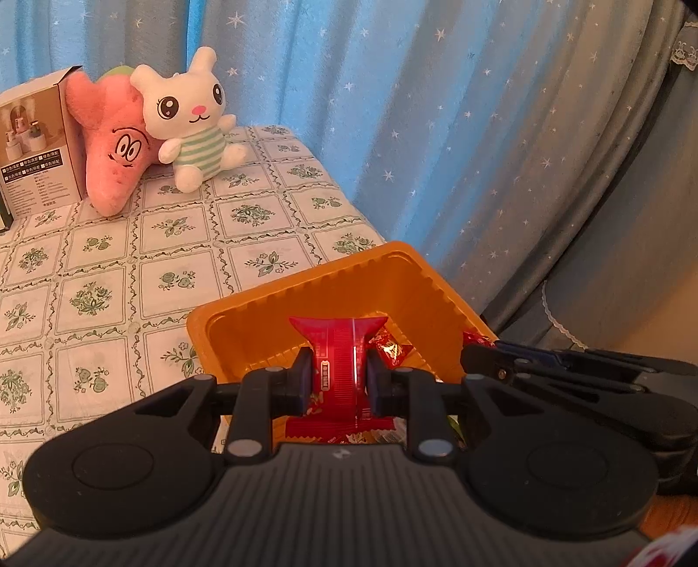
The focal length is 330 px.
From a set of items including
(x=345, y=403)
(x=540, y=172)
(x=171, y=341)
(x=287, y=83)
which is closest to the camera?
(x=345, y=403)

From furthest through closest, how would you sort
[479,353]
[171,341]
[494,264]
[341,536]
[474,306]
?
1. [474,306]
2. [494,264]
3. [171,341]
4. [479,353]
5. [341,536]

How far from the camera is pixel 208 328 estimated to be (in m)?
0.217

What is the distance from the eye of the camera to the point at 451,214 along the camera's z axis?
1.001 metres

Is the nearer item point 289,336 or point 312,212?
point 289,336

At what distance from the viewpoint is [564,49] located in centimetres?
54.7

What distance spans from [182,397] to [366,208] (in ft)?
2.731

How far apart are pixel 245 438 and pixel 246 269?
0.936 feet

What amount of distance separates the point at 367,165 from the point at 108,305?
2.233 ft

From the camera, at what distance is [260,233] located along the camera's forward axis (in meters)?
0.375

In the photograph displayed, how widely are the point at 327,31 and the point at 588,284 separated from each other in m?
1.030

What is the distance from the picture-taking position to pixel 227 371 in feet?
0.712

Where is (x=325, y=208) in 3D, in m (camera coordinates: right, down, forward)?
(-0.019, -0.090, 0.428)

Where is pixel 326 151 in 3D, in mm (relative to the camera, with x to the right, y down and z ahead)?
(-33, -294, 736)

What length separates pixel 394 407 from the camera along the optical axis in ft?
0.311

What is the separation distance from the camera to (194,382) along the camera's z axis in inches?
3.43

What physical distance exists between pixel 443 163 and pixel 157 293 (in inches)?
30.25

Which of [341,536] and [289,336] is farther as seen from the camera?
[289,336]

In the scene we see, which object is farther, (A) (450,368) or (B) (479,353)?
(A) (450,368)

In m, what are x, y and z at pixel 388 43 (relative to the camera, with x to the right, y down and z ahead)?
(0.100, -0.484, 0.549)

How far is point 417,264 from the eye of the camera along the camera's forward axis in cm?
30.0

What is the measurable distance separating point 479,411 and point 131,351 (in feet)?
0.929

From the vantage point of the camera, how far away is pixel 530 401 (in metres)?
0.074
